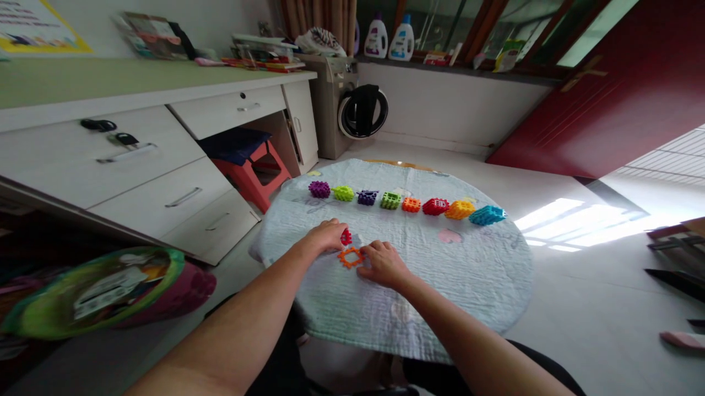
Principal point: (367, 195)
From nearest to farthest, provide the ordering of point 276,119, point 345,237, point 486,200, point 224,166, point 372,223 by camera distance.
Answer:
1. point 345,237
2. point 372,223
3. point 486,200
4. point 224,166
5. point 276,119

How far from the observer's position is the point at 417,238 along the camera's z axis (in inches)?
19.06

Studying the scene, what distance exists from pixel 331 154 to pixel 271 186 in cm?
66.3

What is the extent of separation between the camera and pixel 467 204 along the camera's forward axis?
0.53m

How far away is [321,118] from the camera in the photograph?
118.9cm

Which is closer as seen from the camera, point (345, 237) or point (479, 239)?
point (345, 237)

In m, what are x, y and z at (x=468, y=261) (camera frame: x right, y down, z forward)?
(0.266, 0.231, 0.449)

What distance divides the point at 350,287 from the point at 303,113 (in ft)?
3.67

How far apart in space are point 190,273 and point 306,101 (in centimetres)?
116.0

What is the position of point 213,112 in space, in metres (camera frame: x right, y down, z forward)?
(-0.463, -0.332, 0.515)

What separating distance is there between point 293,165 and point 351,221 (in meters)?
0.87

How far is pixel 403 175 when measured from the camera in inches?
28.56

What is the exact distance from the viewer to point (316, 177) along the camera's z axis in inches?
25.43

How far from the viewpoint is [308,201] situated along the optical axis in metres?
0.55

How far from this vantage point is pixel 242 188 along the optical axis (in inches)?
32.06

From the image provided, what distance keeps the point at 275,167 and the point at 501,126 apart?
6.853ft

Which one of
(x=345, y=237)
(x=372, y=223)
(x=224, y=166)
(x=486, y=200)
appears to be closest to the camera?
(x=345, y=237)

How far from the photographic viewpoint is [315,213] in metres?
0.52

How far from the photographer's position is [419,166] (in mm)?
1864

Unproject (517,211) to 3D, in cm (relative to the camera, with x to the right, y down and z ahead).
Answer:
(160.6, 22.4, 182.4)

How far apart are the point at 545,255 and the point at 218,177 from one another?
173.3cm

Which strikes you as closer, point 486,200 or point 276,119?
point 486,200

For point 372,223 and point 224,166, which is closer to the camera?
point 372,223
